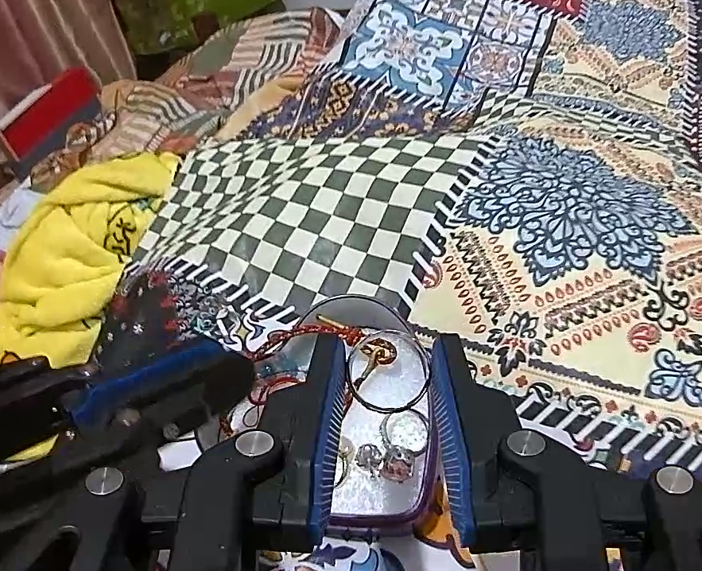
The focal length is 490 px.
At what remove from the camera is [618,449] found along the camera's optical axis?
16.5cm

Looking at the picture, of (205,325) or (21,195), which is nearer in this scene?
(205,325)

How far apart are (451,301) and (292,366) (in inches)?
3.11

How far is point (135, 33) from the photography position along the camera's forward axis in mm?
1455

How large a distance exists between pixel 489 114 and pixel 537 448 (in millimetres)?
380

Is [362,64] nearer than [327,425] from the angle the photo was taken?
No

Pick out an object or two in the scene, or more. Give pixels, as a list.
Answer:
- cord (347, 332)
- thin wire hoop (353, 385)

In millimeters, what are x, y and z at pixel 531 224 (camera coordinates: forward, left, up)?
(225, -87, 28)

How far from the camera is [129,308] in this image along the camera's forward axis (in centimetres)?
30.6

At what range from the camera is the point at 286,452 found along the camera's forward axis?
0.276ft

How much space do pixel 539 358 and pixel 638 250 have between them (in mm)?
75

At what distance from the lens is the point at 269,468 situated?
0.259ft

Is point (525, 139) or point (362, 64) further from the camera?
point (362, 64)

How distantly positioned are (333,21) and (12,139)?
788 mm

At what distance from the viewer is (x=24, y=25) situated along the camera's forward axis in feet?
4.136

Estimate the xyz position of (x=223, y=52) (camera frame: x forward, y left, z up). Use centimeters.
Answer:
(99.0, 29.4, 51.6)

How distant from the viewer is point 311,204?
0.913 ft

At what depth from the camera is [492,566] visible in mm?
163
